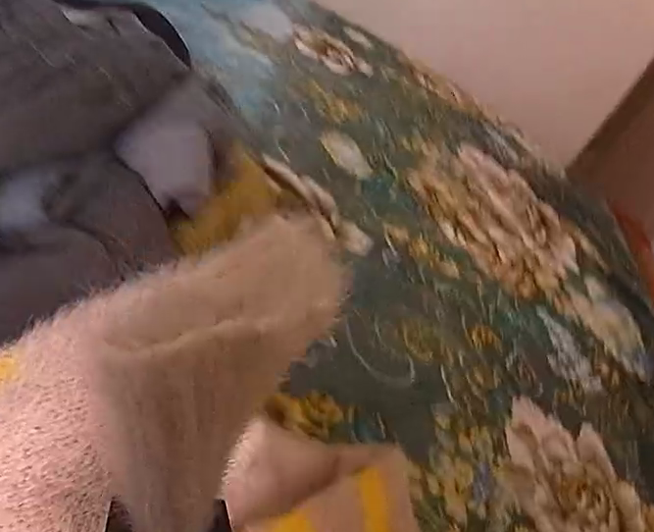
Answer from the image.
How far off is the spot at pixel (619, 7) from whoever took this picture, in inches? Around 55.4 in.
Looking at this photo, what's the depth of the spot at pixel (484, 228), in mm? Around 825 mm.
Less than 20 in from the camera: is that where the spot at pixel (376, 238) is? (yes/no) No.
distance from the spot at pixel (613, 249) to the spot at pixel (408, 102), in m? Around 0.521 m.
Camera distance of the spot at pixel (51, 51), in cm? Around 31.0 cm.
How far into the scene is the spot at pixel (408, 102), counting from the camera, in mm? Around 1029 mm.
